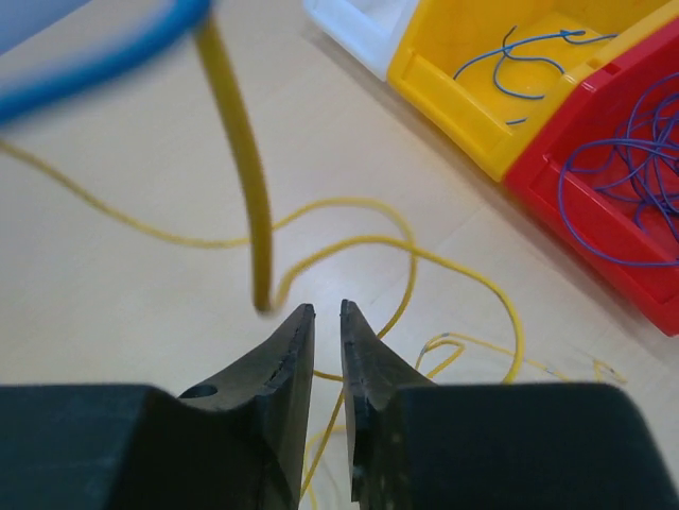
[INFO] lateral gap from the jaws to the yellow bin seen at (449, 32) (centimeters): right: 8.3
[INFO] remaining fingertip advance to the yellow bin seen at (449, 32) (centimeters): 23.3
